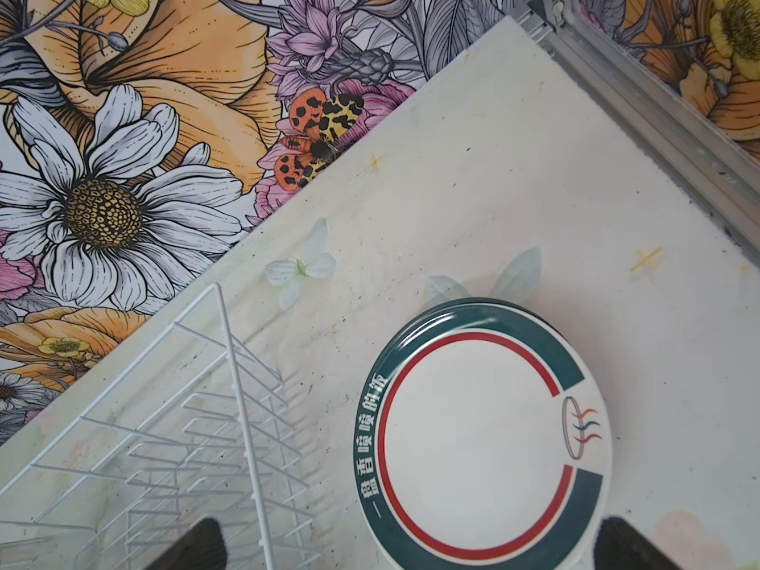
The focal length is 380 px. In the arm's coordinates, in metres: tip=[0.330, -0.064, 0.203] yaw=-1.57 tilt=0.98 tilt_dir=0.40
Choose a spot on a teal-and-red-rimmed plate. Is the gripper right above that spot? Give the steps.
Teal-and-red-rimmed plate: at (483, 453)
Spot straight below the gripper: (542, 512)
Offset right in the image: about -0.036 m
Offset up in the image: about 0.032 m
Image right, in the arm's axes = (cos(yaw), sin(yaw)) = (cos(-1.57), sin(-1.57)) = (0.001, -1.000)
Image up, in the arm's axes = (-sin(yaw), cos(yaw)) = (1.000, 0.001)
Move = offset right * image right + offset up * image up = -0.036 * (0.001, -1.000) + 0.032 * (1.000, 0.001) = (0.032, 0.036) m
Goal = tip + move = (0.330, -0.064) + (0.032, 0.036) = (0.362, -0.028) m
Length of the move = sqrt(0.032^2 + 0.036^2) = 0.048 m
Lined up (within 0.02 m)? 0.048 >= 0.02, so no
